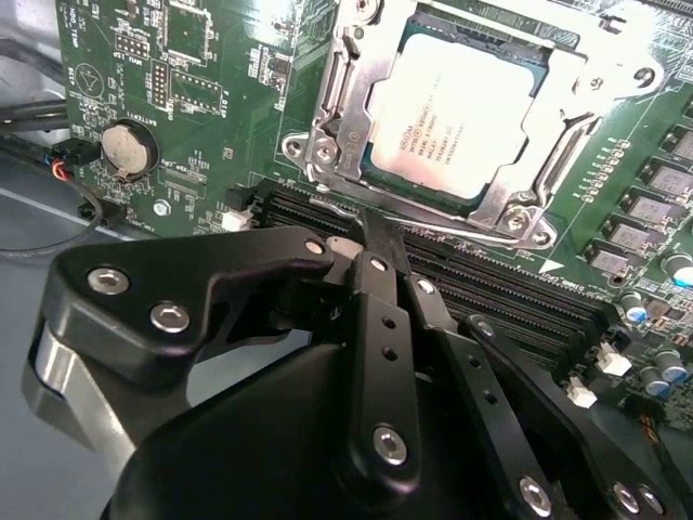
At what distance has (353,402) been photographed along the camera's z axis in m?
0.070

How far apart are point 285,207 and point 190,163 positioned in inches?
1.73

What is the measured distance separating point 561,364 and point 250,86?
0.161m

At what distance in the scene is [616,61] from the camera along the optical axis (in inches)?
4.67

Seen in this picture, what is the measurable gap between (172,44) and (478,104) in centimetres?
10.7

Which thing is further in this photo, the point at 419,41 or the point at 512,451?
the point at 419,41

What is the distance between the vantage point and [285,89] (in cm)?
14.8

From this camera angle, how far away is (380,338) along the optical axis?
0.089m

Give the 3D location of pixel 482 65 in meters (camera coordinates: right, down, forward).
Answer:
(0.040, -0.055, 0.123)

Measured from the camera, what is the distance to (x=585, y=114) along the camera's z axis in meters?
0.126

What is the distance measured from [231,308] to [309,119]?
3.28 inches

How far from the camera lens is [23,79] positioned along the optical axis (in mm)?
190

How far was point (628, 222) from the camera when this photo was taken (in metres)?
0.139

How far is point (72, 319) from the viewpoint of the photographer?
6.7cm

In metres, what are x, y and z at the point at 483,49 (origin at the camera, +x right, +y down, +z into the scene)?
(0.040, -0.059, 0.121)

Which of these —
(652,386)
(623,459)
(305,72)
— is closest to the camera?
(623,459)

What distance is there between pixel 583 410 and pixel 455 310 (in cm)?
7.6

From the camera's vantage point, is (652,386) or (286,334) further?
(652,386)

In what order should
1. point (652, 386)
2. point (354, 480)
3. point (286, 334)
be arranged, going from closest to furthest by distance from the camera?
point (354, 480)
point (286, 334)
point (652, 386)

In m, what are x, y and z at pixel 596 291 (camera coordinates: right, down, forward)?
(0.094, 0.013, 0.159)

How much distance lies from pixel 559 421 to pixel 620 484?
0.016 m

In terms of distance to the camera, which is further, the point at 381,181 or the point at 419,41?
the point at 381,181

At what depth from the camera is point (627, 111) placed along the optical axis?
126mm
